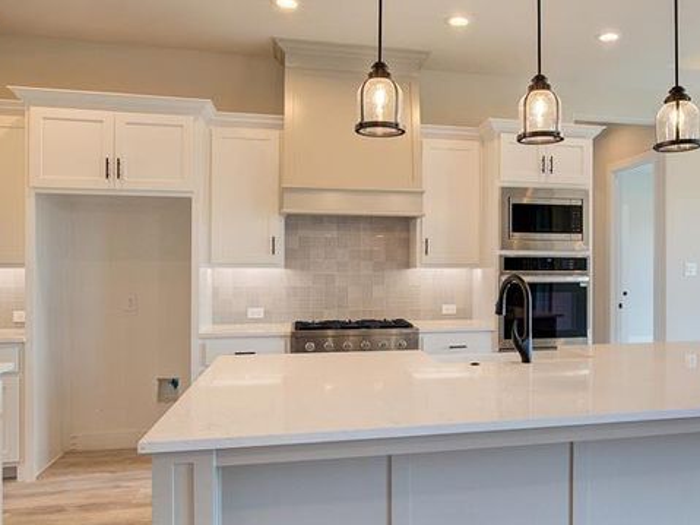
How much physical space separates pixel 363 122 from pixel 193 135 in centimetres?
220

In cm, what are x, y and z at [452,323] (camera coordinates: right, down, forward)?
(79, 46, 445)

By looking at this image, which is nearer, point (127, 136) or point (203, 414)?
point (203, 414)

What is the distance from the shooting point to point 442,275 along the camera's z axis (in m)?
4.82

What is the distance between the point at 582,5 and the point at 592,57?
3.20 ft

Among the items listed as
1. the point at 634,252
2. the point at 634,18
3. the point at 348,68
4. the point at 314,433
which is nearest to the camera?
the point at 314,433

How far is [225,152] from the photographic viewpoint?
440cm

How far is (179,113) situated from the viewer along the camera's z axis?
13.7 ft

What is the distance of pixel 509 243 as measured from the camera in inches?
170

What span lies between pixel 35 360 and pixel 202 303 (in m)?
1.02

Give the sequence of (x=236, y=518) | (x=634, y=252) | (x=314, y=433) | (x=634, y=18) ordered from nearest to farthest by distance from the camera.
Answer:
(x=314, y=433) < (x=236, y=518) < (x=634, y=18) < (x=634, y=252)

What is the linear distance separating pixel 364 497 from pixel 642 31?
11.6ft

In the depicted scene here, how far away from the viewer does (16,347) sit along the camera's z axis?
4.04 metres

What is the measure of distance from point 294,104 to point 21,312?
2277mm

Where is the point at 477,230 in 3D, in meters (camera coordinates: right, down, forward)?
(1.01, -0.25, 4.57)

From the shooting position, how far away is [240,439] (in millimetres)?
1558

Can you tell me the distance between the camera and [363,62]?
4.34m

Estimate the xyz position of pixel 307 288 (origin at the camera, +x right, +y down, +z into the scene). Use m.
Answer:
(-0.30, 0.20, 4.72)

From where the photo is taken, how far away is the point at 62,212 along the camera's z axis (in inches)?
179

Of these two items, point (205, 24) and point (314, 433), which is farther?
point (205, 24)

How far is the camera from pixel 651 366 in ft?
7.61

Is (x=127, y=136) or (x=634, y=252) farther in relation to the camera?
(x=634, y=252)

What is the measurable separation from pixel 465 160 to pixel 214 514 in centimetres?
347
